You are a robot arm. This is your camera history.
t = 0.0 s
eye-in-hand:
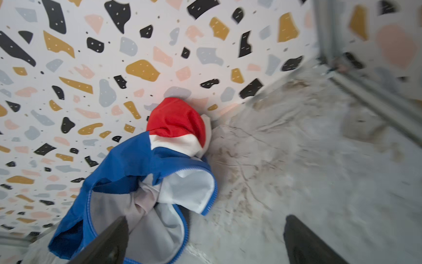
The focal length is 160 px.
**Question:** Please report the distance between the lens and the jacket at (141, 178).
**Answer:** Approximately 313 millimetres

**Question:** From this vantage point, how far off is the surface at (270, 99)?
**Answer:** Approximately 348 millimetres

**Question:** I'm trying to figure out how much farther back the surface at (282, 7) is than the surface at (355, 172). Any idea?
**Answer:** Approximately 85 millimetres

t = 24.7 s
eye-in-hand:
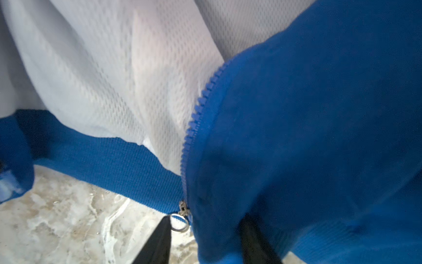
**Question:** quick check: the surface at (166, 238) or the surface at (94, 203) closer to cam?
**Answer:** The surface at (166, 238)

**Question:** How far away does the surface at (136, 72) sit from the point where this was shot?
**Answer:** Approximately 63 millimetres

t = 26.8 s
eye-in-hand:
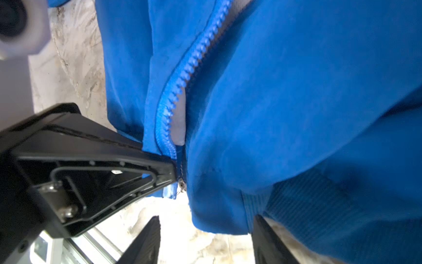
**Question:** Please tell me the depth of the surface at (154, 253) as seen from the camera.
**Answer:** Approximately 82 millimetres

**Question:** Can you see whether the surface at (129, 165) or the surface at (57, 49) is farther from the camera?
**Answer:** The surface at (57, 49)

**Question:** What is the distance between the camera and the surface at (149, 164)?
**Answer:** Approximately 100 millimetres

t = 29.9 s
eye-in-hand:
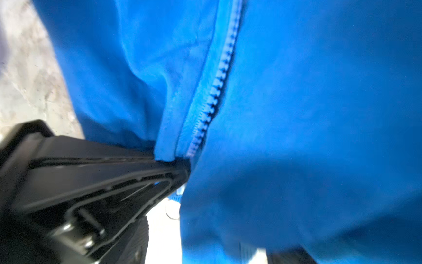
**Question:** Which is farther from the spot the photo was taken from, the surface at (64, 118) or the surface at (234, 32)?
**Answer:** The surface at (64, 118)

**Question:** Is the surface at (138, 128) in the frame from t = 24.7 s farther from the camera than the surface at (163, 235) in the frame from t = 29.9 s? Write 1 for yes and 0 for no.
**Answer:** 0

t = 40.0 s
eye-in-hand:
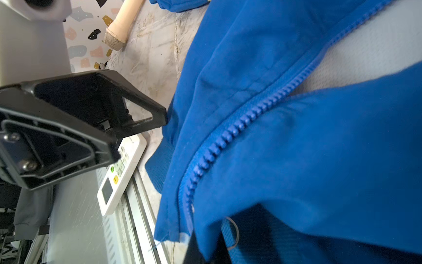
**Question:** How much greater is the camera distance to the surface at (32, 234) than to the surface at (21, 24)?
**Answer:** Approximately 434 millimetres

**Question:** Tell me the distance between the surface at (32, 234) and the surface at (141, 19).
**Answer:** Approximately 739 millimetres

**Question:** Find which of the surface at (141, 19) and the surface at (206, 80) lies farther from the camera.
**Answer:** The surface at (141, 19)

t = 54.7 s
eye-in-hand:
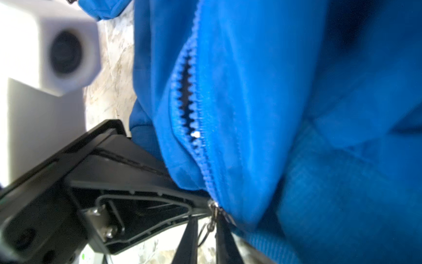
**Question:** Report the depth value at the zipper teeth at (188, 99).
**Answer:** Approximately 67 millimetres

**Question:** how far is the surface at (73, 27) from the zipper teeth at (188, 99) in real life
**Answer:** Approximately 59 millimetres

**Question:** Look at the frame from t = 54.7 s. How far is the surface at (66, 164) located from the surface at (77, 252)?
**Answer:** Approximately 54 millimetres

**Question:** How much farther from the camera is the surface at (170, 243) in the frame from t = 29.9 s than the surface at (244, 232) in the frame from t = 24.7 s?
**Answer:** 72 millimetres

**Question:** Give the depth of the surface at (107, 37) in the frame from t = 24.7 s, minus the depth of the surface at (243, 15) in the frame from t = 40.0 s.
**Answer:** -38 millimetres

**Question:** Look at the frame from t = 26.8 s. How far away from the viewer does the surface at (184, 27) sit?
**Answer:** Approximately 78 millimetres

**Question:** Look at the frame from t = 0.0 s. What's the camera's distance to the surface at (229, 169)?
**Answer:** Approximately 313 millimetres

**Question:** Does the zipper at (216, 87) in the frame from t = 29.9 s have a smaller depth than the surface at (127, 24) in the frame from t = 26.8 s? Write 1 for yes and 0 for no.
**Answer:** 1

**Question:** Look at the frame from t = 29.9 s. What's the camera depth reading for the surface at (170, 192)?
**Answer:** Approximately 112 millimetres

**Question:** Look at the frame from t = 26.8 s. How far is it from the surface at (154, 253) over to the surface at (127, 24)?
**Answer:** Approximately 146 millimetres

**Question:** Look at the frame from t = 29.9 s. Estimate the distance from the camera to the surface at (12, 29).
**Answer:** Approximately 161 millimetres

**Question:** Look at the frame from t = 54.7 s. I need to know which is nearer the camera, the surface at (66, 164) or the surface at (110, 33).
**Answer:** The surface at (66, 164)

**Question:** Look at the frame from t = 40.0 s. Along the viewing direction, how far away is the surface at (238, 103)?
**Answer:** Approximately 87 millimetres

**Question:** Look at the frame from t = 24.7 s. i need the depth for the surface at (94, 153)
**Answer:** Approximately 115 millimetres

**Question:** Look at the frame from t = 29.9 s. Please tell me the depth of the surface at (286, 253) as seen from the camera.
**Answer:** Approximately 70 millimetres

